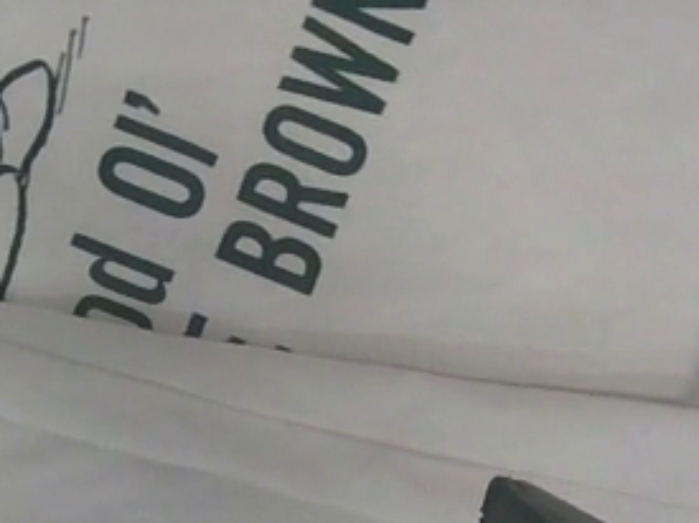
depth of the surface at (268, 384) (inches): 11.0
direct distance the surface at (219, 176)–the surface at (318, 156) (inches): 1.1
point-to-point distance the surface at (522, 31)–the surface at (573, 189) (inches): 1.8
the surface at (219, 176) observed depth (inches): 11.0
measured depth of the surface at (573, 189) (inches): 11.7
